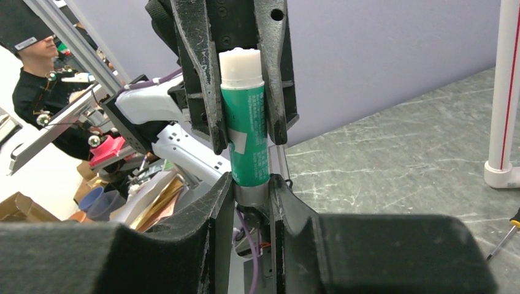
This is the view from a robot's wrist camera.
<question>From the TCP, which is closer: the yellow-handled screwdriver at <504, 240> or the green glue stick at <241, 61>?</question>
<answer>green glue stick</answer>
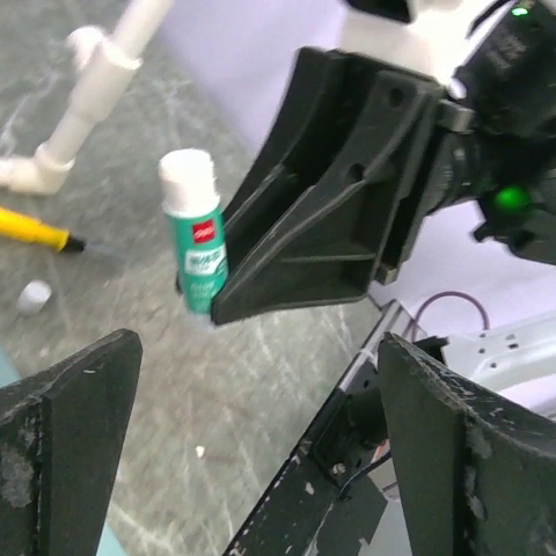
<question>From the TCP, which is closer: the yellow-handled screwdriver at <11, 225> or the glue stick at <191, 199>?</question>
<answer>glue stick</answer>
